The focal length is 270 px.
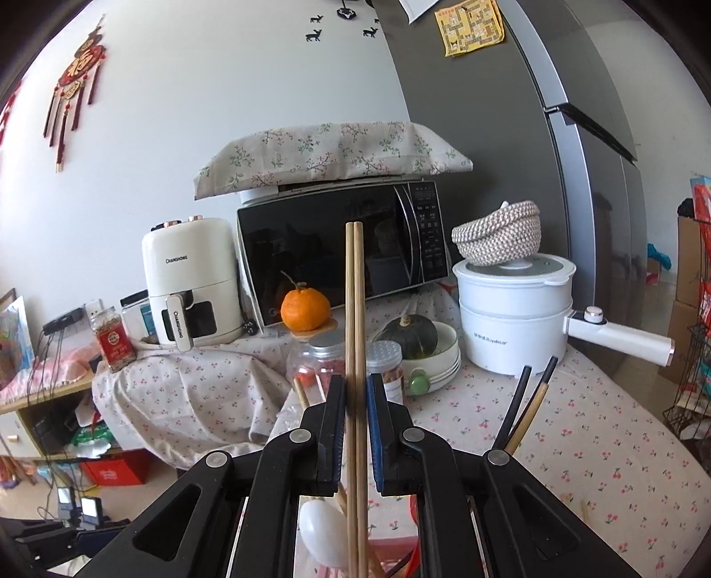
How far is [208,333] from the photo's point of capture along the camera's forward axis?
1.763ft

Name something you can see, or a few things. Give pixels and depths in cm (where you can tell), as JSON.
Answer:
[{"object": "microwave", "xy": [342, 249]}, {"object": "white electric pot", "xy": [516, 311], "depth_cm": 36.2}, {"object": "squash", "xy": [411, 338], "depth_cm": 43.0}, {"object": "air fryer", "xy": [191, 285], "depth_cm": 50.3}]

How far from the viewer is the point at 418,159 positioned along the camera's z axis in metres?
0.52

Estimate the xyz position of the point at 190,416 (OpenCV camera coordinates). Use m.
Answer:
(-0.364, 0.226, 0.488)

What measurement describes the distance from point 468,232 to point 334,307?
1.006ft

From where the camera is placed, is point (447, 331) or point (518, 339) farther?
point (447, 331)

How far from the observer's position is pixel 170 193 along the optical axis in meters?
0.65

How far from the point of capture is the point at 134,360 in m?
0.50

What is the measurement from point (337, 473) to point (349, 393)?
0.05 metres

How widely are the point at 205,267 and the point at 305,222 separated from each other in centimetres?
23.8

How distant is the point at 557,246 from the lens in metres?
0.48

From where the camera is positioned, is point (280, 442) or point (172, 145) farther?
point (172, 145)

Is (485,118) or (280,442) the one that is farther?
(485,118)

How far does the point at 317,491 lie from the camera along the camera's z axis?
63 mm

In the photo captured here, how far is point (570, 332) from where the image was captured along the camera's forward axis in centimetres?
34.6

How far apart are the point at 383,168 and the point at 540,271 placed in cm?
36.4

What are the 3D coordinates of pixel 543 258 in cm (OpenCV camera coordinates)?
(36.1, -10.4, 43.5)

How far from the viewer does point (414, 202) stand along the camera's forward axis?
567 millimetres
